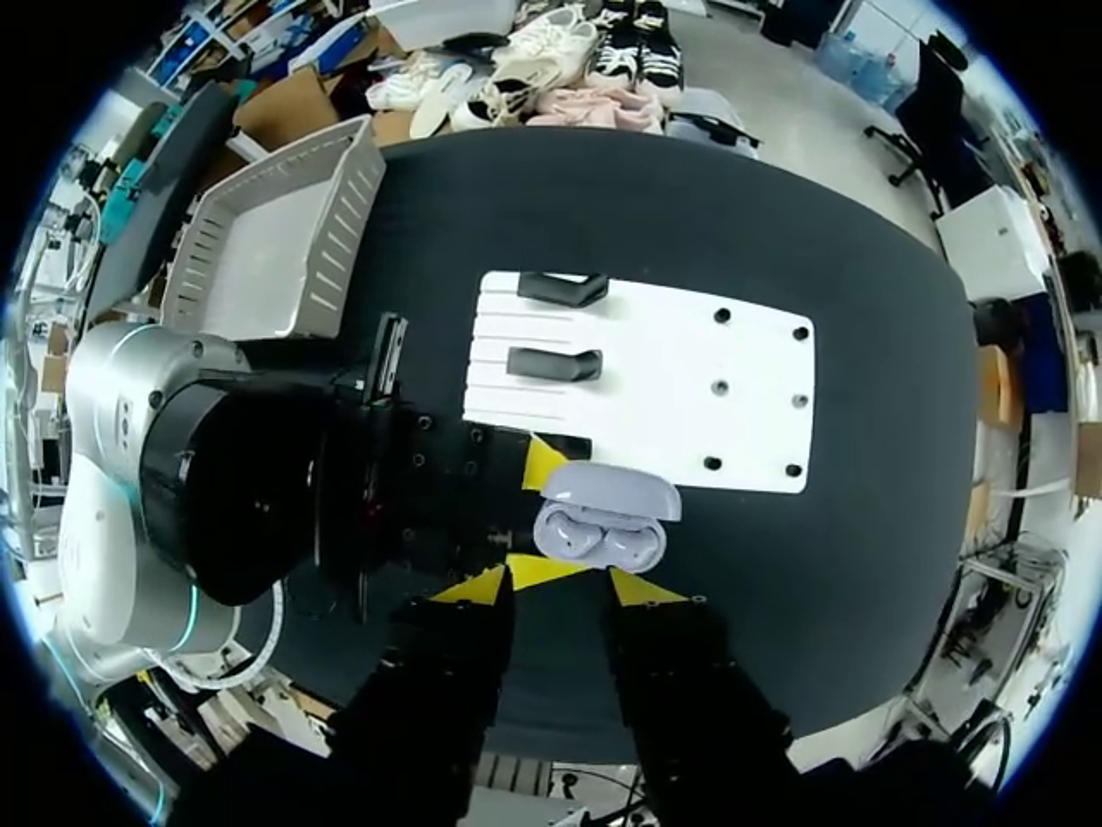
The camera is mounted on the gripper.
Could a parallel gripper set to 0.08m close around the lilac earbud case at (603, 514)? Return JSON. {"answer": true}
